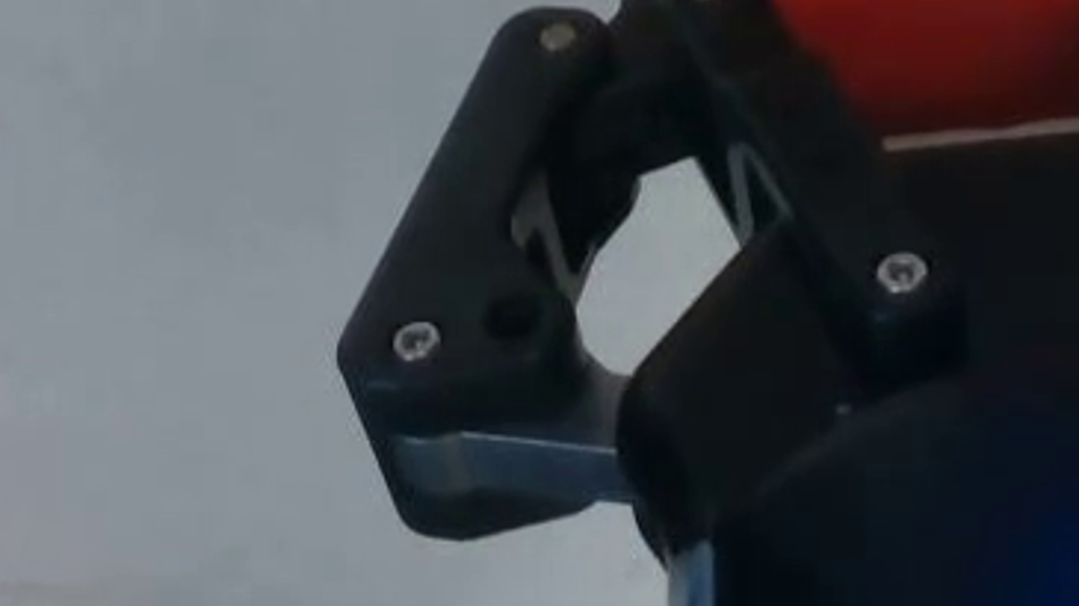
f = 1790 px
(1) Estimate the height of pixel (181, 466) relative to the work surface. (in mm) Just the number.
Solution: 0
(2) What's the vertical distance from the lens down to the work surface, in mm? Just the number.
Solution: 384
